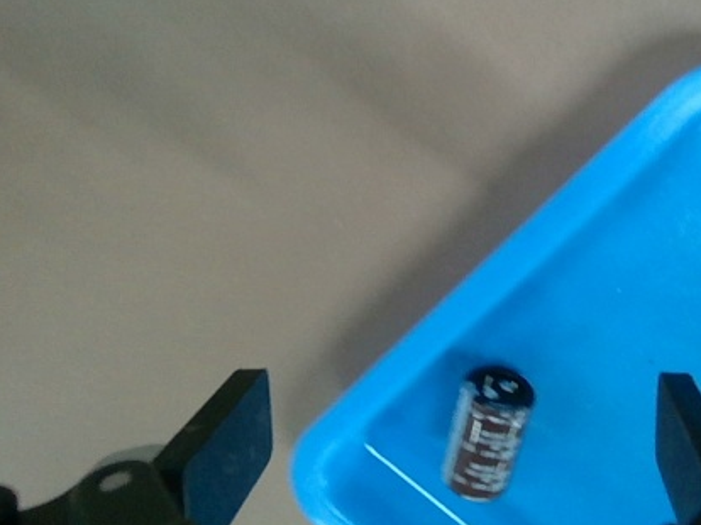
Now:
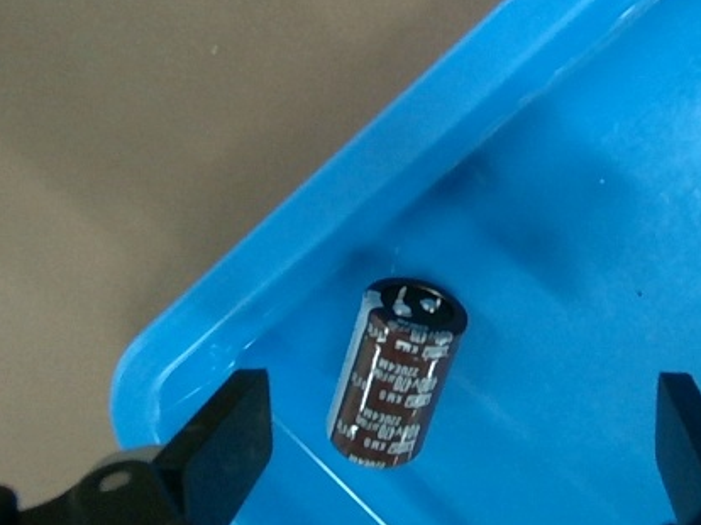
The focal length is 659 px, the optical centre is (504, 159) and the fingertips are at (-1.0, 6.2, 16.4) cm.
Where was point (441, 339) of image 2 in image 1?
[519, 412]
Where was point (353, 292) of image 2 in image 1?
[451, 380]
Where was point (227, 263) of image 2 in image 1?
[373, 371]
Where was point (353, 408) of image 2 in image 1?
[463, 463]
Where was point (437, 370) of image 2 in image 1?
[519, 433]
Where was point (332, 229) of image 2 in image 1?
[445, 340]
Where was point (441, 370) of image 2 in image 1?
[522, 433]
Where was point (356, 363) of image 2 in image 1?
[462, 432]
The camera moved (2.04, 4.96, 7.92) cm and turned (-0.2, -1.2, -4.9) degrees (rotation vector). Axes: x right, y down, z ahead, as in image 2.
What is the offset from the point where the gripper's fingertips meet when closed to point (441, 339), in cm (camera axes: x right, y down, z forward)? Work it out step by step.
Same point in image 1: (519, 412)
Lens distortion: small
Without the rotation = (519, 412) rotated by (0.2, 1.2, 4.9) degrees = (511, 410)
Parallax in y = 410 - 339 = 71 px
Pixels from centre = 410 - 159 = 251 px
Depth = (focal length × move down - pixels from centre × move ahead) / parallax = (659 × 4.96 - 251 × 7.92) / 71 = (3268.64 - 1987.92) / 71 = 1280.72 / 71 = 18.0 cm
Right of the camera = (x - centre x) × depth / focal length = (441 - 504) × 18.0 / 659 = -1.7 cm
Down from the camera = (y - centre y) × depth / focal length = (339 - 159) × 18.0 / 659 = 4.9 cm
Offset = (right, down, depth) - fingertips = (-1.7, 4.9, 18.0) - (-1.0, 6.2, 16.4) = (-0.7, -1.3, 1.6) cm
Would the fingertips close on that exact spot? no
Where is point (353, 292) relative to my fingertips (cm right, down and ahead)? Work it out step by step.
Same point in image 1: (451, 380)
Lens distortion: small
Without the rotation = (451, 380) rotated by (0.2, 1.2, 4.9) degrees = (446, 372)
Parallax in x = 446 - 353 = 93 px
Pixels from centre = 446 - 504 = -58 px
Depth = (focal length × move right - pixels from centre × move ahead) / parallax = (659 × 2.04 - (-58) × 7.92) / 93 = (1344.36 - (-459.36)) / 93 = 1803.72 / 93 = 19.4 cm
Right of the camera = (x - centre x) × depth / focal length = (353 - 504) × 19.4 / 659 = -4.4 cm
Down from the camera = (y - centre y) × depth / focal length = (292 - 159) × 19.4 / 659 = 3.9 cm
Offset = (right, down, depth) - fingertips = (-4.4, 3.9, 19.4) - (-1.0, 6.2, 16.4) = (-3.4, -2.3, 3.0) cm
Would the fingertips close on that exact spot? no
